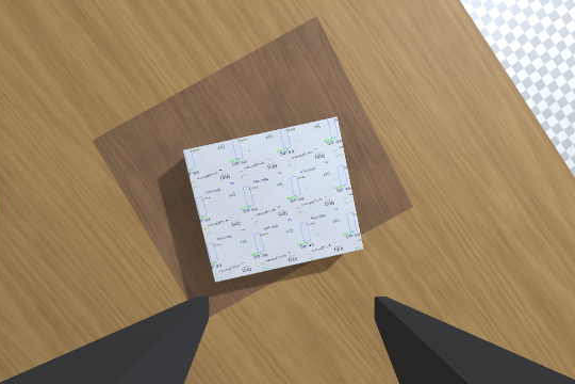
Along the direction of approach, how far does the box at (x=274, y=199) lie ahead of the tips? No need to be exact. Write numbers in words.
Two hundred sixty-two millimetres.
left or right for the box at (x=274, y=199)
Left.
